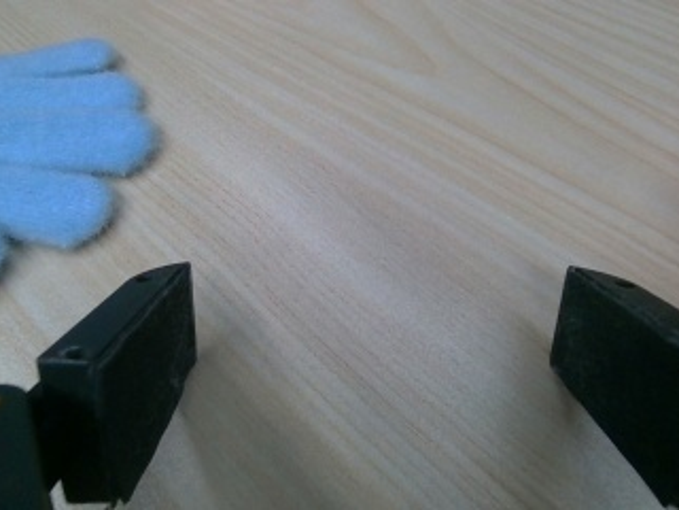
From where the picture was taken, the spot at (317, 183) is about 12.6 centimetres away.
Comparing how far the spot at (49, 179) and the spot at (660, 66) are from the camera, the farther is the spot at (660, 66).
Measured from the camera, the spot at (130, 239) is 11.7 centimetres away.
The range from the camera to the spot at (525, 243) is 11.8 centimetres.
